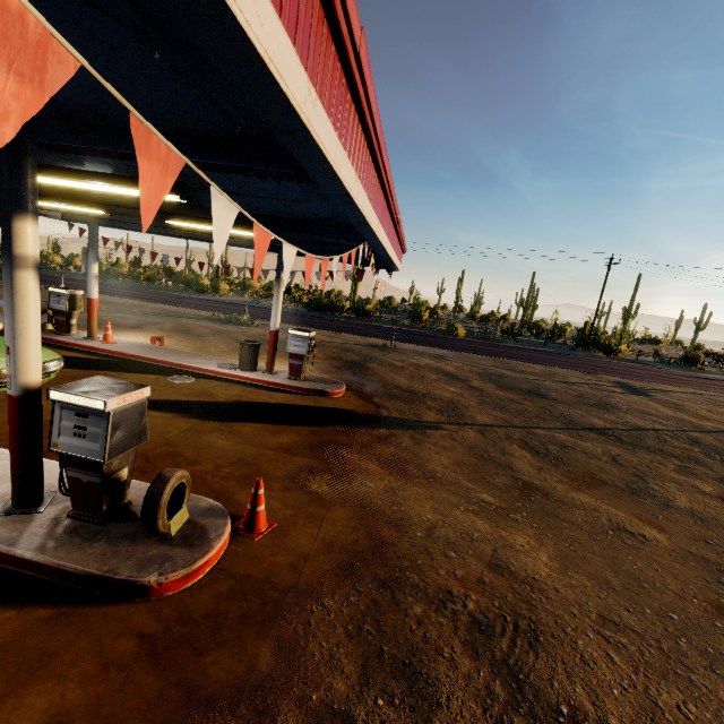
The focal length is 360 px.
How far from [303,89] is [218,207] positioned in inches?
27.8

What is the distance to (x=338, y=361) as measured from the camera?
15.0 m

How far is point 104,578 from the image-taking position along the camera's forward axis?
345 centimetres

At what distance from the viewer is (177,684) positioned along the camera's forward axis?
9.35 feet

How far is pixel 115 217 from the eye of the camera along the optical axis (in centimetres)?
1116

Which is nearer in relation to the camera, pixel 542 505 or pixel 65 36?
pixel 65 36

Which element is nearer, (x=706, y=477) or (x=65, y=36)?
(x=65, y=36)

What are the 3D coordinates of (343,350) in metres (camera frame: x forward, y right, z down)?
(17.05, -0.88, -0.56)

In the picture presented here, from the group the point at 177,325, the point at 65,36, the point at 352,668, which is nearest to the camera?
the point at 65,36

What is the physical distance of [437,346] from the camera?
21.5 meters

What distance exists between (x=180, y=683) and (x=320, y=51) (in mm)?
4489

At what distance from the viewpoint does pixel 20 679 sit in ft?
8.91

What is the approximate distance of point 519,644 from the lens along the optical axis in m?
3.62

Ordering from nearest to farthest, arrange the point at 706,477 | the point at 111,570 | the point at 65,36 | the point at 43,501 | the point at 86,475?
the point at 65,36
the point at 111,570
the point at 86,475
the point at 43,501
the point at 706,477

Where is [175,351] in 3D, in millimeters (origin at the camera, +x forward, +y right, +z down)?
(12289, -6317, -365)

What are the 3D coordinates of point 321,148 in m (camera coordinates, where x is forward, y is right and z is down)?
(2.18, -0.24, -1.29)

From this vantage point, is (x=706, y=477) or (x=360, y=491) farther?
(x=706, y=477)

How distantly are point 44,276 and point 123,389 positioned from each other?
36974mm

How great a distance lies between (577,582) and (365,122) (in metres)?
5.79

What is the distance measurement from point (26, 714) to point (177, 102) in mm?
4413

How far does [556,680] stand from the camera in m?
3.30

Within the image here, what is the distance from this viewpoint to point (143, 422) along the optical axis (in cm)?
425

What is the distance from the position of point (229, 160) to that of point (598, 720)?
18.8 feet
